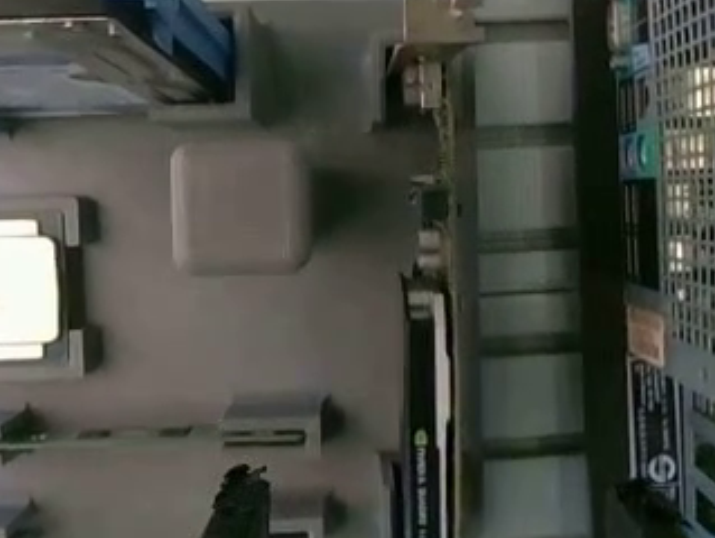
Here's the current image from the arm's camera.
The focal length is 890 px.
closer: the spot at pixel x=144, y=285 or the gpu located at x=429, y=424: the gpu located at x=429, y=424
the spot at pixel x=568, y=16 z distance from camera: 32 centimeters
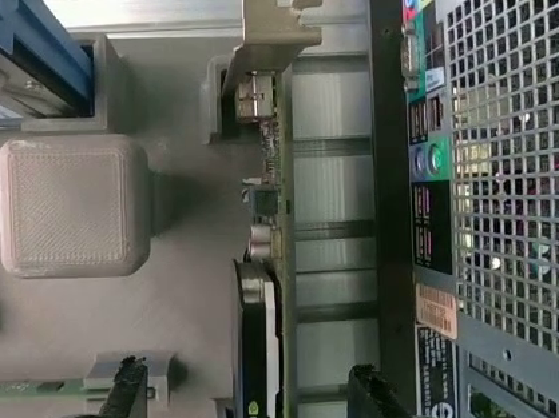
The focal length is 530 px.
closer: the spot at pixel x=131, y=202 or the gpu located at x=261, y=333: the spot at pixel x=131, y=202
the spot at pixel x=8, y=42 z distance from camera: 12 centimeters
